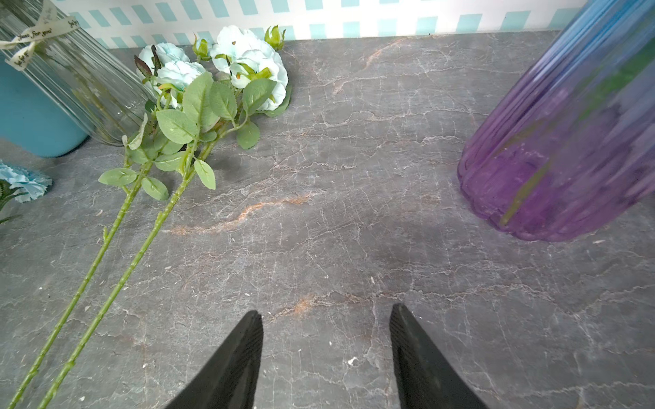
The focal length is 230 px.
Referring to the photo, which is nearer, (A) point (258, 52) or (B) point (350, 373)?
(B) point (350, 373)

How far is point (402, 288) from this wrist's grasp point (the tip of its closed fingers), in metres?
0.13

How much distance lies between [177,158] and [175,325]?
173 mm

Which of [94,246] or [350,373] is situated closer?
[350,373]

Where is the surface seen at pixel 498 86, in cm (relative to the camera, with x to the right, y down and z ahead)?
(21.8, -12.9, 28.3)

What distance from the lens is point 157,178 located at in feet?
1.01

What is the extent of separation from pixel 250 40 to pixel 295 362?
35.7 centimetres

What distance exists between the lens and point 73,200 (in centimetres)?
31.6

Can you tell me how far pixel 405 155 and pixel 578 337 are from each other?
0.628ft

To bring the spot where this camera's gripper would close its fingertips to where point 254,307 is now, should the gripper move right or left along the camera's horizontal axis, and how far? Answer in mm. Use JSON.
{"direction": "left", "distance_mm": 63}

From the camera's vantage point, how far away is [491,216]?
192 millimetres

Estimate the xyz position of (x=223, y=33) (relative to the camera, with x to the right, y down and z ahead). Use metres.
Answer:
(-0.136, -0.210, 0.314)

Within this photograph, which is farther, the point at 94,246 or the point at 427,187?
the point at 94,246

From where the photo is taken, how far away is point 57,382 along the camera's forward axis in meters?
0.21

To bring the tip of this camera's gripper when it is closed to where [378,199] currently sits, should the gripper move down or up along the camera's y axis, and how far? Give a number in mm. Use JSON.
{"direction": "up", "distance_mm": 49}

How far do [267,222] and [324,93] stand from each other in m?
0.19

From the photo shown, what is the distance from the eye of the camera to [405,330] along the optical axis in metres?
0.08

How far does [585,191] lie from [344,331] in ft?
0.64

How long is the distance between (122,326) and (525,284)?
36.8 centimetres

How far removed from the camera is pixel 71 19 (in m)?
0.26

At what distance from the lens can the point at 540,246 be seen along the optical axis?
197 millimetres

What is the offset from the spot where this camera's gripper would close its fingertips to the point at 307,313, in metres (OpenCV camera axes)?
(-0.013, 0.045, 0.108)

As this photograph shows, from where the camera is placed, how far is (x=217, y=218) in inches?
10.38

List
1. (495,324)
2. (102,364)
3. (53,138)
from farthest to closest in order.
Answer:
1. (53,138)
2. (102,364)
3. (495,324)

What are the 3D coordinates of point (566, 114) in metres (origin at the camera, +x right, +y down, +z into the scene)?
(0.140, -0.045, 0.130)

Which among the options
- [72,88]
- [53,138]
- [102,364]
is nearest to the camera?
[102,364]

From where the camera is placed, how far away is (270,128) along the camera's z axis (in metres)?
0.32
